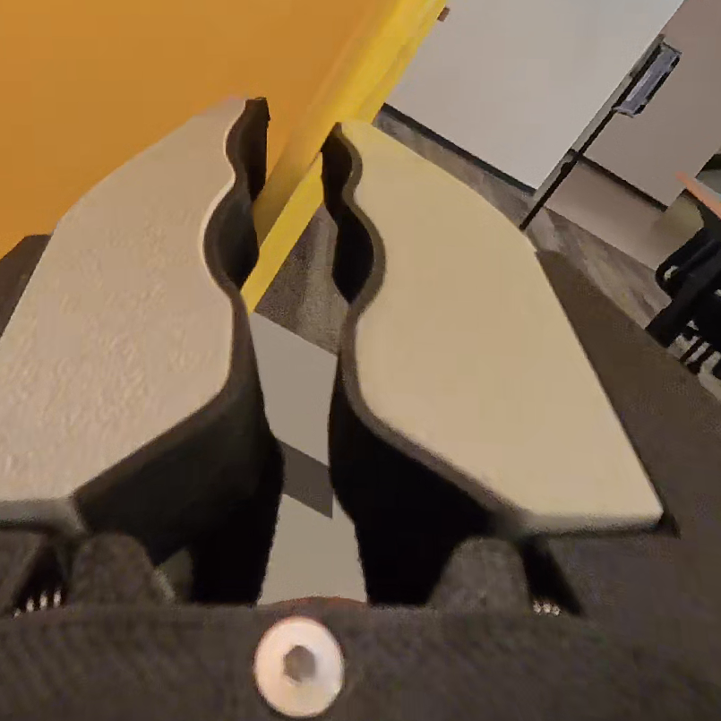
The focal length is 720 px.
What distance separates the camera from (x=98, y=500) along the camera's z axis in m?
0.067

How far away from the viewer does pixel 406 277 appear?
0.293 feet

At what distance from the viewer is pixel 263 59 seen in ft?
0.630

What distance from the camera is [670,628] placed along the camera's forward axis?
2.56 inches

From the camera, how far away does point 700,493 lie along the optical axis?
0.073 m

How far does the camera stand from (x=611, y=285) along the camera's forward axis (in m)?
4.360

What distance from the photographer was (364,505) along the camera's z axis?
8.0 cm

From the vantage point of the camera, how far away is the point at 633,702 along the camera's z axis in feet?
0.188

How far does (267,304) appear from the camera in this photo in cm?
207.5
